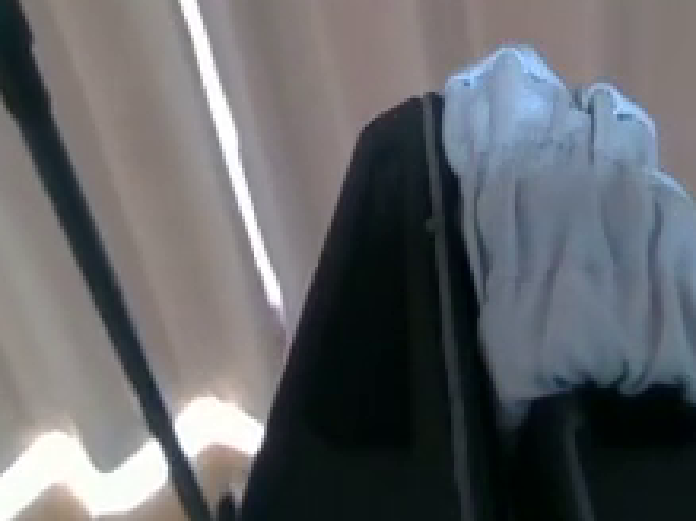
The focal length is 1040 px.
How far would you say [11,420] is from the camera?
1280mm

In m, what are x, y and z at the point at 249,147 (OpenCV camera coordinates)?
(-0.103, -0.119, 1.068)

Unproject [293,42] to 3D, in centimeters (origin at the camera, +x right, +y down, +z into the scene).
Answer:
(-5.4, -21.3, 99.1)

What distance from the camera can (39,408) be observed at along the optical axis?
126.6 centimetres

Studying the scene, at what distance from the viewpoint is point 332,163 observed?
3.570 ft

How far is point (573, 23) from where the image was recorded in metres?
1.018

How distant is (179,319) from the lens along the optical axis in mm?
1204

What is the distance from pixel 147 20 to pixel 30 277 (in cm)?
33.6

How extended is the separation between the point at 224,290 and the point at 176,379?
149mm

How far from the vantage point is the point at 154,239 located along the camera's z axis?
3.678 ft

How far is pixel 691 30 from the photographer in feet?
3.406

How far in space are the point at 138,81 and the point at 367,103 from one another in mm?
229

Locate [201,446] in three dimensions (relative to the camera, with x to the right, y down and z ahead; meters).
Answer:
(-0.188, 0.235, 1.345)

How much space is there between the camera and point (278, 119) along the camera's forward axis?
3.436 ft

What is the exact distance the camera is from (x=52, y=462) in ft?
4.358
